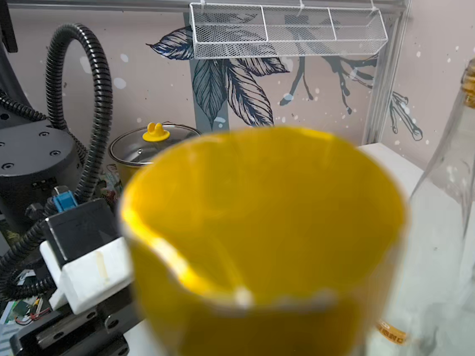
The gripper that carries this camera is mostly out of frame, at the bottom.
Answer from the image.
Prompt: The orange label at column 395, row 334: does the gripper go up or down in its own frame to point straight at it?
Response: Shift down.

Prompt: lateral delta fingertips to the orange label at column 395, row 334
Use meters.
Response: Just about 0.123 m to the right.

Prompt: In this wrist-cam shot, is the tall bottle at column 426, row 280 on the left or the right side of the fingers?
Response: Looks like right.

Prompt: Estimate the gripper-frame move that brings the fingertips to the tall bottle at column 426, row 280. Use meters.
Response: You'd move 0.137 m to the right, 0.099 m down and 0.123 m forward.

